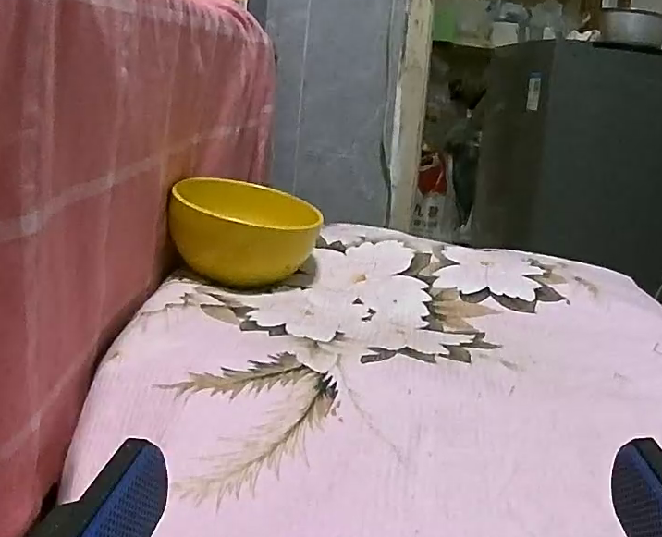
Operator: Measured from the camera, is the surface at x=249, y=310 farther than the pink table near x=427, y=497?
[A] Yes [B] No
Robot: [A]
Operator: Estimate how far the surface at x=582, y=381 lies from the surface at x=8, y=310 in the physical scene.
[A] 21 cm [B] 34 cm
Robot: [B]
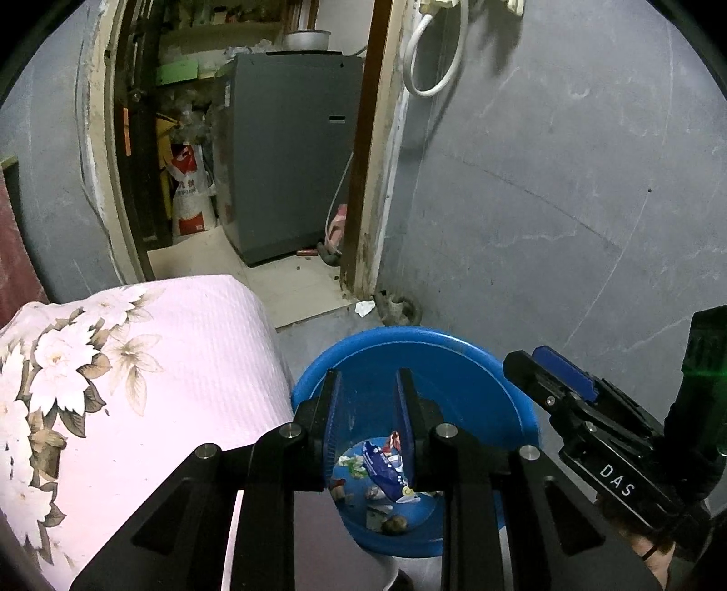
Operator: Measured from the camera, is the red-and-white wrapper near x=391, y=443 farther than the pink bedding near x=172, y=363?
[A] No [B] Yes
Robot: [B]
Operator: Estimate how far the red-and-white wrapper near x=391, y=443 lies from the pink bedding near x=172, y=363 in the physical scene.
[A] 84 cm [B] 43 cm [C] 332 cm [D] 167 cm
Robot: [B]
